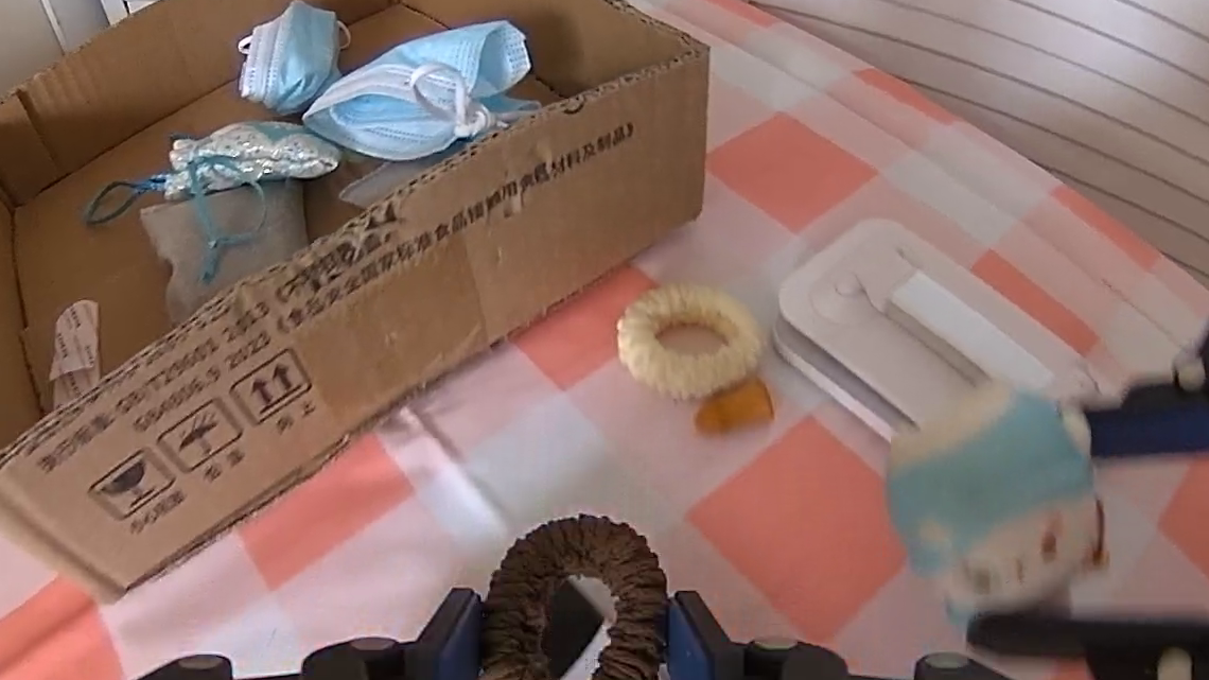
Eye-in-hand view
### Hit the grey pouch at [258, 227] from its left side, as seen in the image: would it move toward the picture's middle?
yes

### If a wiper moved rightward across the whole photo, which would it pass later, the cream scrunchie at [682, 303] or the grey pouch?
the cream scrunchie

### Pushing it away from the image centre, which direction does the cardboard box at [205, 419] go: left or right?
left

